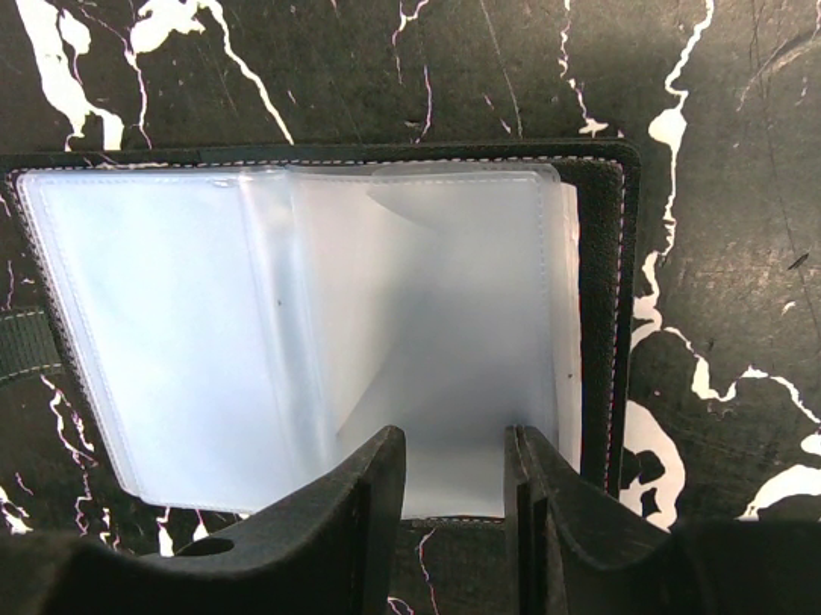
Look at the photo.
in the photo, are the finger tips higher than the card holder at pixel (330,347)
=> no
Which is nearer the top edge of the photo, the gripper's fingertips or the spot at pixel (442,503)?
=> the gripper's fingertips
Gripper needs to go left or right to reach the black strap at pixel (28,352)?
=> left
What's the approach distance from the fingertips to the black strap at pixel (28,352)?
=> around 3.9 cm
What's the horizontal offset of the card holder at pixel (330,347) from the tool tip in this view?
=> left 3.1 cm
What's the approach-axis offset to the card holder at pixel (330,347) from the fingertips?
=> around 1.8 cm
